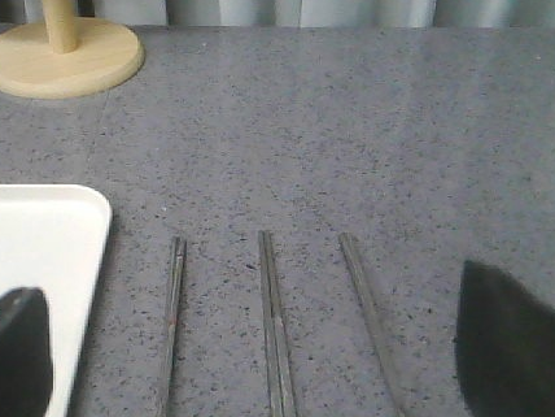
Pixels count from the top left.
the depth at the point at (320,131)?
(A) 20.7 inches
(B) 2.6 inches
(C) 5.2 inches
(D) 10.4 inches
(A) 20.7 inches

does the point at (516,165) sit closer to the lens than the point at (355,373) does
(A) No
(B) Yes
(A) No

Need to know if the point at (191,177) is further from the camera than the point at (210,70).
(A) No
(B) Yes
(A) No

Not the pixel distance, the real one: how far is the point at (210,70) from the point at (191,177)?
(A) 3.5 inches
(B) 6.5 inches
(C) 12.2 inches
(B) 6.5 inches

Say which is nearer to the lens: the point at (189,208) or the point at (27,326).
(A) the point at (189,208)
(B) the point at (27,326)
(B) the point at (27,326)

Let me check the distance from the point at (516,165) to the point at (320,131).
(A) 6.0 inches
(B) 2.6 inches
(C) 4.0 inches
(A) 6.0 inches

